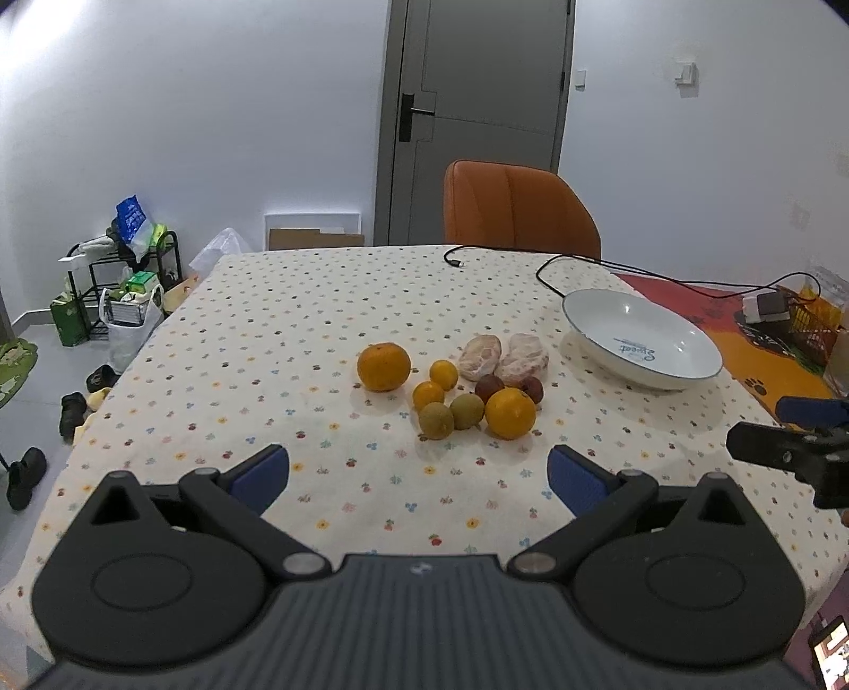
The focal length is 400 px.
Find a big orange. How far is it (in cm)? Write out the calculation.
Location: (384, 365)
Endpoints: (358, 372), (410, 362)
Size in the image = √((410 − 358)² + (372 − 362)²) = 53 px
Real size ≈ 4.3 cm
Distance = focal length × real size ÷ size in the image = 400 × 4.3 ÷ 53 = 32.5 cm
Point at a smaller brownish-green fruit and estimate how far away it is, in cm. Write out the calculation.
Location: (467, 408)
Endpoints: (464, 394), (472, 426)
Size in the image = √((472 − 464)² + (426 − 394)²) = 33 px
Real size ≈ 2.5 cm
Distance = focal length × real size ÷ size in the image = 400 × 2.5 ÷ 33 = 30.3 cm
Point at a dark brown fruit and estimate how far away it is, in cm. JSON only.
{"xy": [491, 379], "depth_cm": 32.2}
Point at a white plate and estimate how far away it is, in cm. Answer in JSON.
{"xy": [629, 334], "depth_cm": 45.6}
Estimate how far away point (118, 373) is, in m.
1.410
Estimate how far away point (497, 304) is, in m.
0.497
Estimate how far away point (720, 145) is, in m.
0.785
